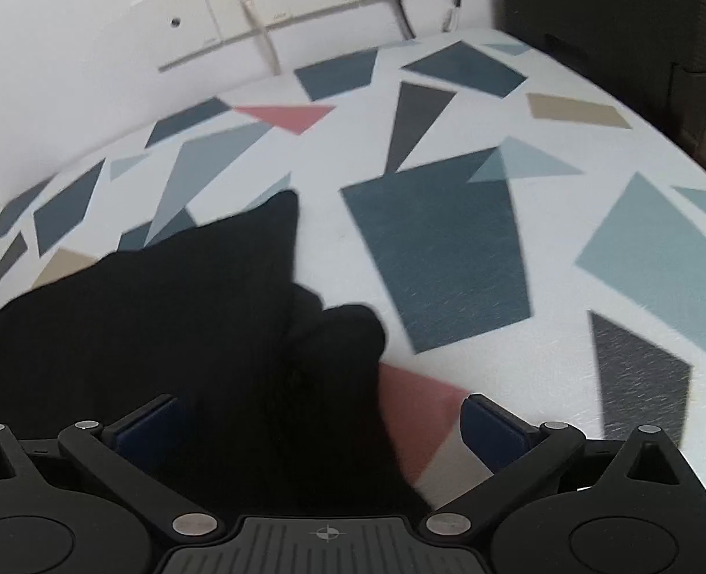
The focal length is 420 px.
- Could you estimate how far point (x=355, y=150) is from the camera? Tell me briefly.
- Somewhere near 31.8 centimeters.
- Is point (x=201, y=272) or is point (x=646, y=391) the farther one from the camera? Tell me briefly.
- Point (x=201, y=272), I'd say.
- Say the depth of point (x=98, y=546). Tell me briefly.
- I'd estimate 4.4 centimeters.
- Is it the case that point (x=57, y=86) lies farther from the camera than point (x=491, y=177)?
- yes
